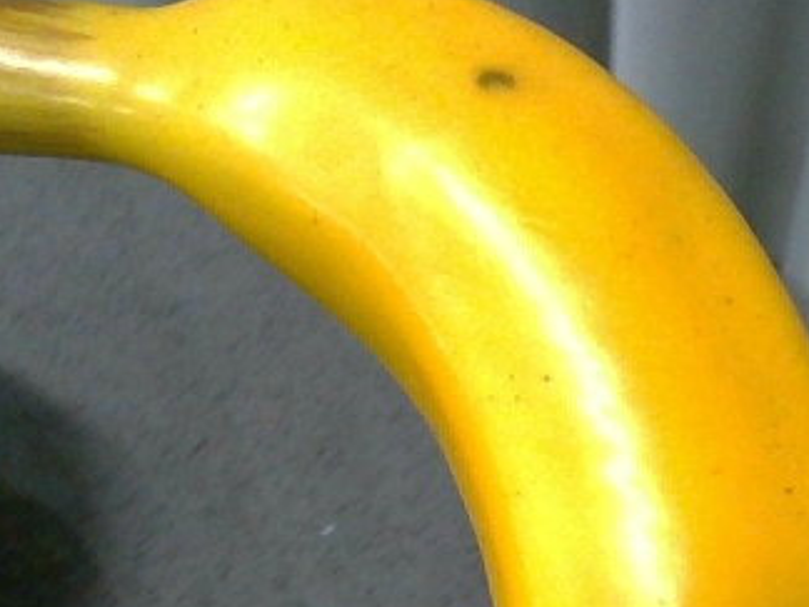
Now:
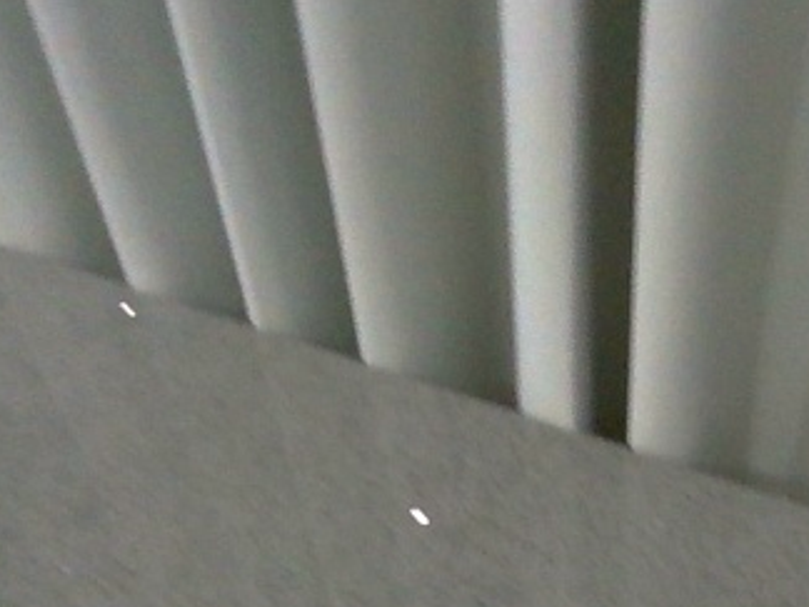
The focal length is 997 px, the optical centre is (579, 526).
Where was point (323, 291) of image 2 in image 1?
hidden
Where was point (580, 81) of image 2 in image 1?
out of view
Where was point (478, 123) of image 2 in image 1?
out of view
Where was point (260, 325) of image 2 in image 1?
hidden
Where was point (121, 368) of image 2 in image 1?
hidden
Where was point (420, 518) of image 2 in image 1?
hidden
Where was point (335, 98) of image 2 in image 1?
out of view
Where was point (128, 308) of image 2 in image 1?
hidden
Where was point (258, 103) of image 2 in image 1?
out of view
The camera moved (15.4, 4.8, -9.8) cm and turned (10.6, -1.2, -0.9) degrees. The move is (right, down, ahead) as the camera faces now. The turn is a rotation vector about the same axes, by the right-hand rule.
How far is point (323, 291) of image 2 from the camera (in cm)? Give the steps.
Match in image 1: hidden, so can't triangulate
Estimated depth ≈ 59.4 cm
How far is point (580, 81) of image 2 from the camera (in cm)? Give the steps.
Match in image 1: out of view, so can't triangulate
Estimated depth ≈ 41.4 cm
